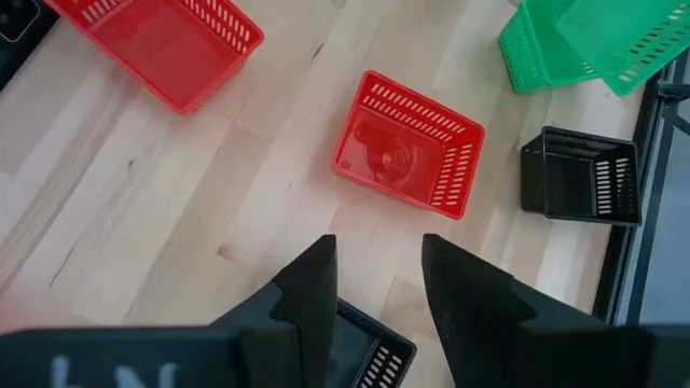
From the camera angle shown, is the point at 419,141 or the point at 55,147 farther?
the point at 419,141

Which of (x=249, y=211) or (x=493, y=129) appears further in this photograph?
(x=493, y=129)

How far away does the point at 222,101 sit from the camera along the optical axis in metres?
0.369

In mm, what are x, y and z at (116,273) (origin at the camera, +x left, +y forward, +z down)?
(211, 322, 73)

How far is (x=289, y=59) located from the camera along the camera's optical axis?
39.4 centimetres

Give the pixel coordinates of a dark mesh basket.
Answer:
[371,347]

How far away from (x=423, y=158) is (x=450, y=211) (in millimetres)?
79

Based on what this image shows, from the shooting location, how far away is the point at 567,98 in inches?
19.96

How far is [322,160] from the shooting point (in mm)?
392

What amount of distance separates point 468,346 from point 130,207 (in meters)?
0.346

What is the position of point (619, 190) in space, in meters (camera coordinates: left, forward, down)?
(-0.371, 0.471, -0.006)

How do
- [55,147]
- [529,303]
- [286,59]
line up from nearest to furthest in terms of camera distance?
[529,303] < [55,147] < [286,59]

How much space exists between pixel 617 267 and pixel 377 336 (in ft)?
1.159

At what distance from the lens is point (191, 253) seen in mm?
342

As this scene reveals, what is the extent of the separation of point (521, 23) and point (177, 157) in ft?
1.404

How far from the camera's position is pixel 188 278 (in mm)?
339

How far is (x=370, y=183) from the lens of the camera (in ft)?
1.147

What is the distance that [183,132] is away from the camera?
1.161ft
